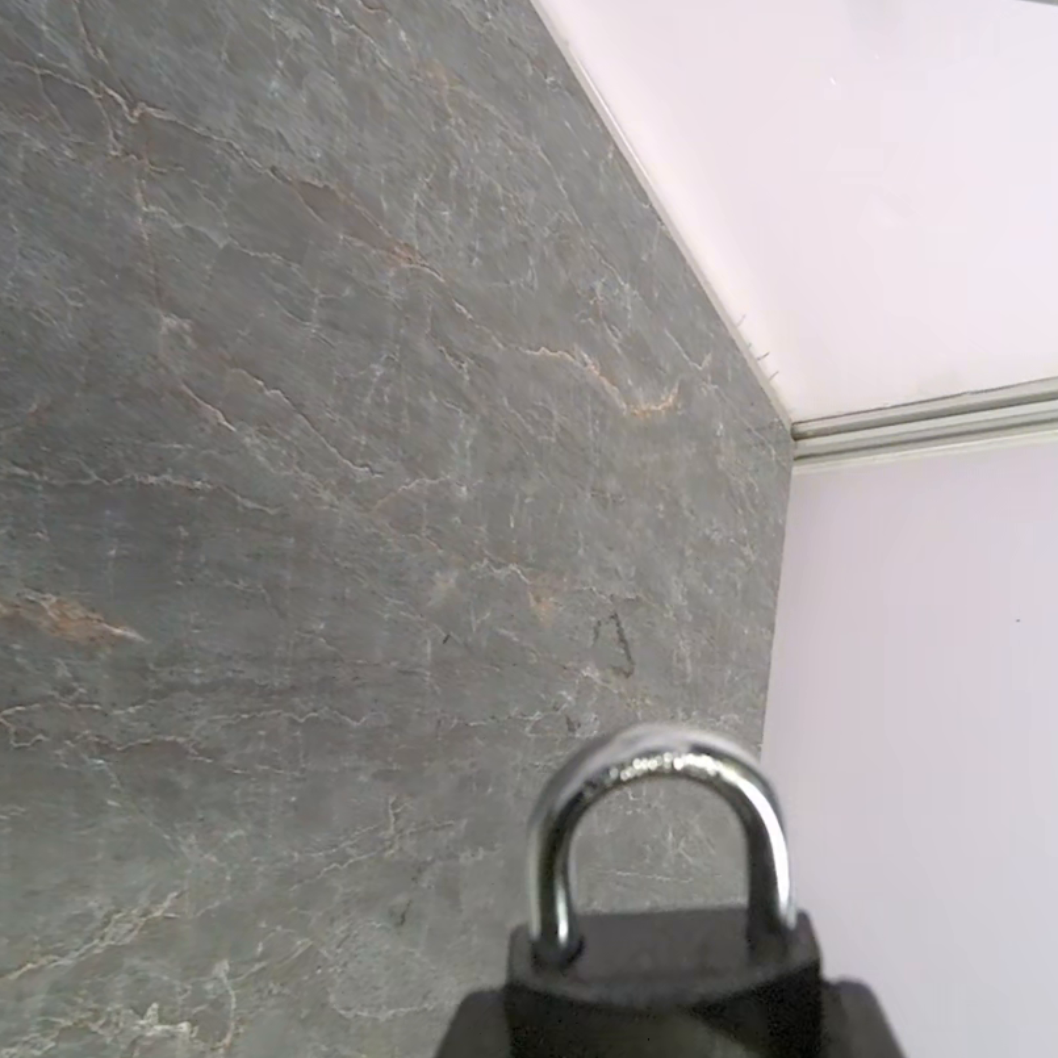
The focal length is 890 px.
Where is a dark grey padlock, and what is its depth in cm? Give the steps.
Pixel: (661, 1008)
Edges: (509, 975), (820, 975)
Size in the image = 820 − 509 = 311 px
Actual size ≈ 3.1 cm
Depth = focal length × actual size ÷ size in the image = 890 × 3.1 ÷ 311 = 8.9 cm
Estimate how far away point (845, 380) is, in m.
0.826
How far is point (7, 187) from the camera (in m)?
0.268
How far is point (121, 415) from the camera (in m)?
0.293
